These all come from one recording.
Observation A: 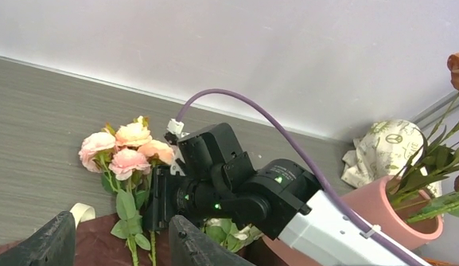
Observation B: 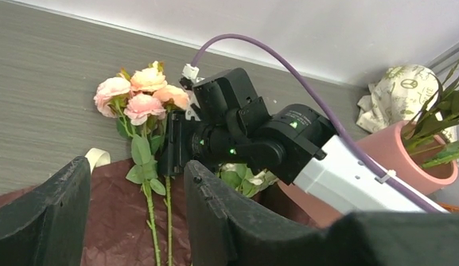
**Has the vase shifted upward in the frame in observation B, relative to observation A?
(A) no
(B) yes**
(B) yes

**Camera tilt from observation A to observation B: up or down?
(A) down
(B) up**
(A) down

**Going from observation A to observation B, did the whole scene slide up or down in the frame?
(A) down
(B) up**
(B) up

